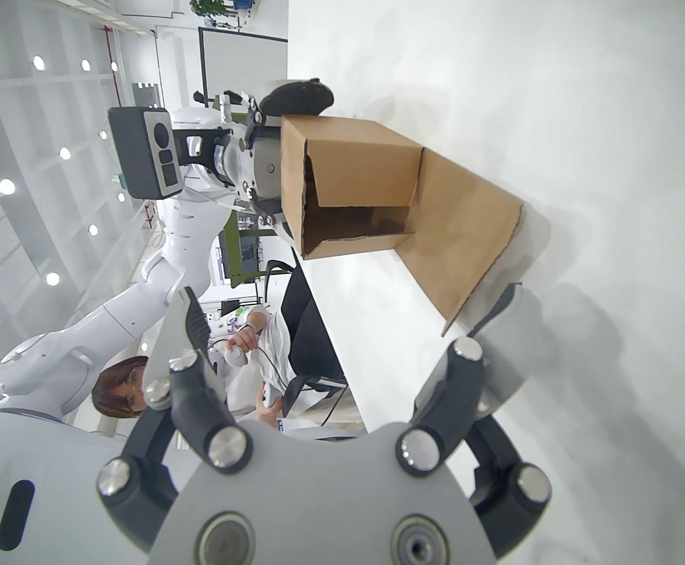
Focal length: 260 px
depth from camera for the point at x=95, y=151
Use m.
4.898 meters
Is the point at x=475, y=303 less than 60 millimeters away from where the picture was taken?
no
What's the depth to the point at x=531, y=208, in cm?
10.2 centimeters
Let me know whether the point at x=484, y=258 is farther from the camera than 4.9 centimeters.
yes
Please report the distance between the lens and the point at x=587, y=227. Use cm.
8.3 centimeters
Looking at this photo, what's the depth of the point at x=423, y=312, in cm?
18.6 centimeters
